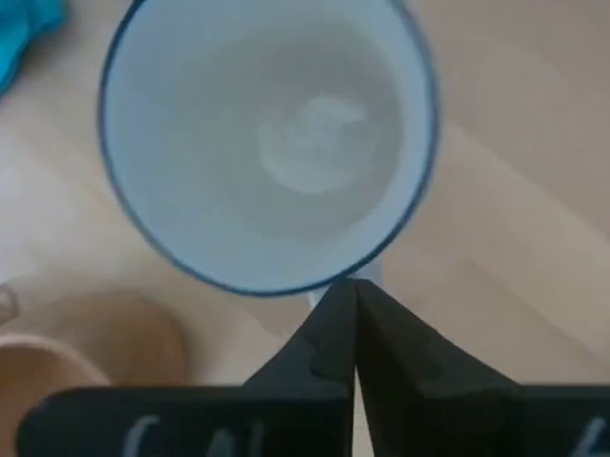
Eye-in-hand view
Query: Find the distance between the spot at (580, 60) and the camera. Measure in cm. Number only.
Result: 17
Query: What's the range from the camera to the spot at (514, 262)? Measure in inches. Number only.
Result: 8
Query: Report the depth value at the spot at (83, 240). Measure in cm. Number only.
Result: 24
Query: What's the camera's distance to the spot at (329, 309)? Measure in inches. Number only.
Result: 3
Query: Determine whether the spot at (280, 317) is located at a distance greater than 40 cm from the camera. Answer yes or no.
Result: no
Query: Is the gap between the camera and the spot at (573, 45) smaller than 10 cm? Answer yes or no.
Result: no
